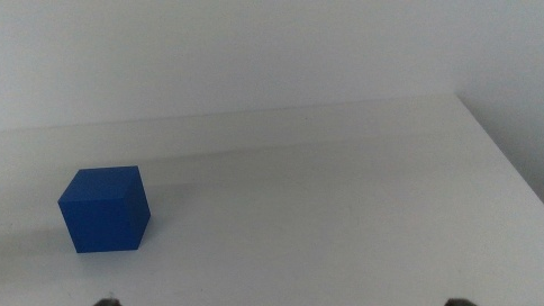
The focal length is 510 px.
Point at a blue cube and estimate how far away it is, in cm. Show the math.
Position in the image: (103, 203)
Edges: (62, 212), (148, 206)
Size in pixels = √((148 - 62)² + (212 - 206)²) = 86 px
Real size ≈ 7.1 cm
Distance = focal length · real size / size in pixels = 510 · 7.1 / 86 = 42.1 cm
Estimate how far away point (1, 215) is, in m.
0.480
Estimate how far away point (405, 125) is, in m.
0.575
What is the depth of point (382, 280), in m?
0.358
